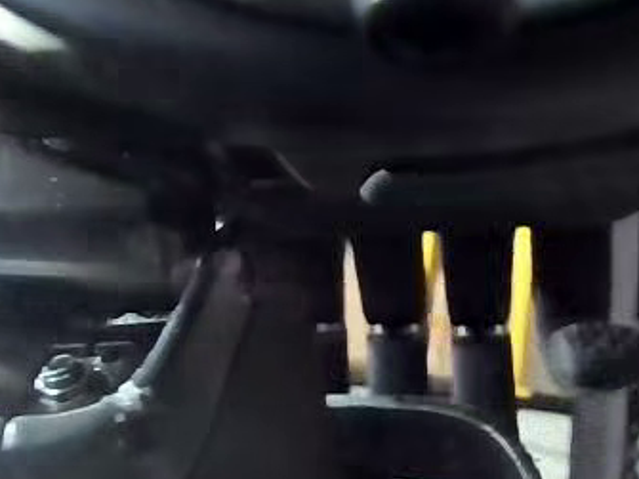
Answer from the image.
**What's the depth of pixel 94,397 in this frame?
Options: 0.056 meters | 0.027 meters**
0.056 meters

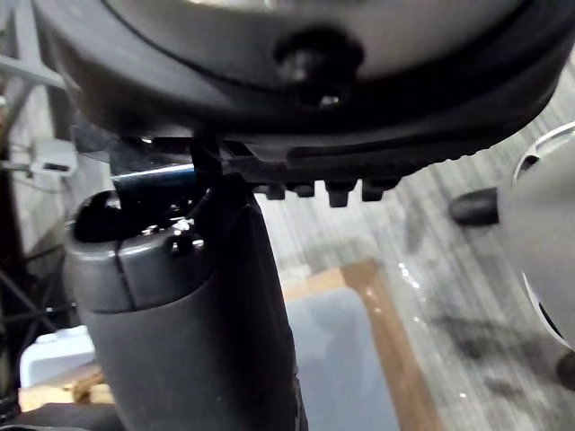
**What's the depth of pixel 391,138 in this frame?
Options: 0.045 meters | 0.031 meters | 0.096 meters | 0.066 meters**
0.066 meters

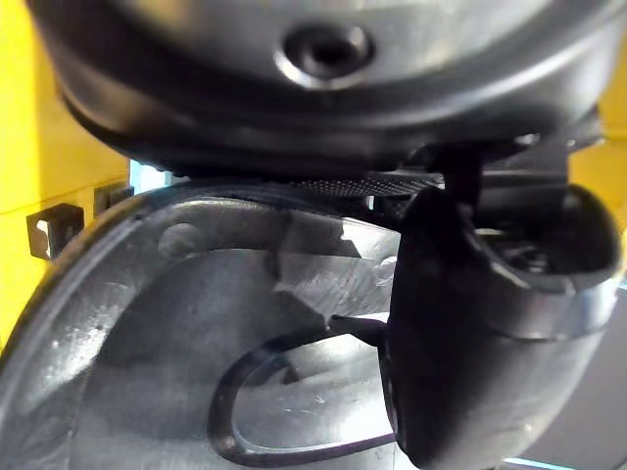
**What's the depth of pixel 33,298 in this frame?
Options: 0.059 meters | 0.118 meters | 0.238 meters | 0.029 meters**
0.059 meters

